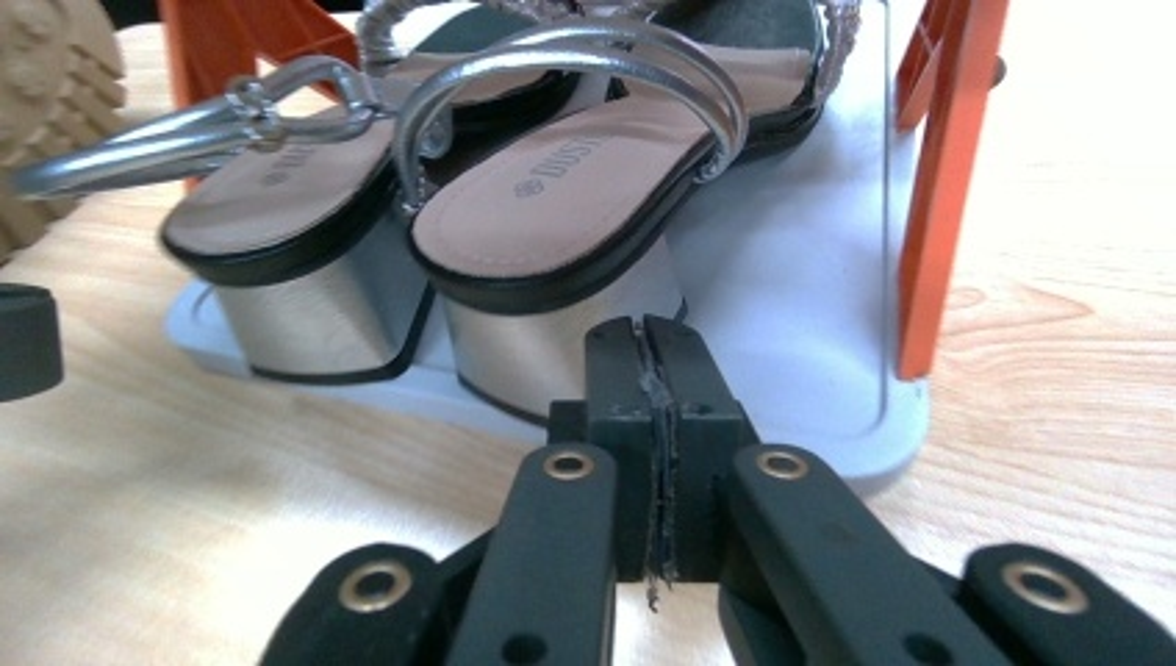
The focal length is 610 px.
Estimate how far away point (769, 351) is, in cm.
16.3
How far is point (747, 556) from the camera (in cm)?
6.9
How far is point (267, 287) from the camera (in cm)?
14.5
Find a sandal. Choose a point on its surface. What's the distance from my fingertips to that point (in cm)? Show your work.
Where the fingertips would meet: pixel (634, 367), depth: about 11.2 cm
Sandal: pixel (536, 231), depth: about 12.5 cm
Ahead = object depth - fingertip depth = 12.5 - 11.2 = 1.3 cm
Right of the fingertips: about -1.9 cm
Down from the fingertips: about -2.7 cm
Distance = sqrt(ahead^2 + right^2 + down^2) = sqrt(1.3^2 + (-1.9)^2 + (-2.7)^2) = 3.5 cm
